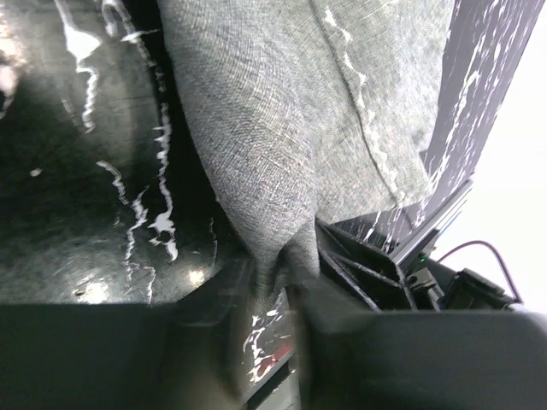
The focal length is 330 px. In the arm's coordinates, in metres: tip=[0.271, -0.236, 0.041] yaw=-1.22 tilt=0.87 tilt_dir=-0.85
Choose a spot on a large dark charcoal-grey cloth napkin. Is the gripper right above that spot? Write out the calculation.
Large dark charcoal-grey cloth napkin: pixel (308, 96)
Where the gripper would land: (270, 251)
Offset right in the image ≈ 0.051 m
Offset up in the image ≈ 0.055 m
Image right, in the arm's axes = (cos(yaw), sin(yaw)) = (cos(-1.22), sin(-1.22)) = (0.344, -0.939)
Image up, in the arm's axes = (-sin(yaw), cos(yaw)) = (0.939, 0.344)
Move = offset right · image right + offset up · image up = 0.051 · (0.344, -0.939) + 0.055 · (0.939, 0.344) = (0.069, -0.029) m
Target = tip + move = (0.271, -0.236) + (0.069, -0.029) = (0.340, -0.265) m
Length of the move = √(0.069² + (-0.029)²) = 0.075 m
Lined up (within 0.02 m)? 0.075 ≥ 0.02, so no
